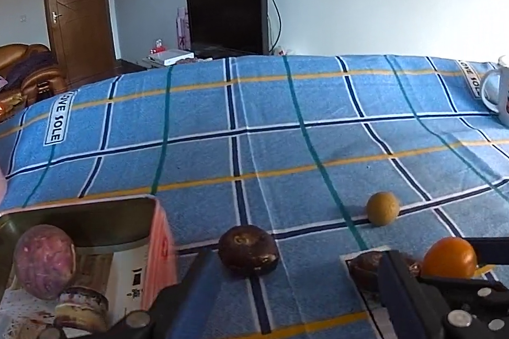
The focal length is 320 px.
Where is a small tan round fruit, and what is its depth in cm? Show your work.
Location: (384, 208)
Endpoints: (375, 193), (390, 222)
Apparent size = √((390 − 375)² + (222 − 193)²) = 33 px
True size ≈ 2.5 cm
Depth = focal length × true size / apparent size = 320 × 2.5 / 33 = 24.2 cm
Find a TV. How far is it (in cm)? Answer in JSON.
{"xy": [227, 12], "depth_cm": 161.2}
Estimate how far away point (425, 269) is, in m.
0.176
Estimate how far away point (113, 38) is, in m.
3.530
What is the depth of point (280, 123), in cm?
36.2
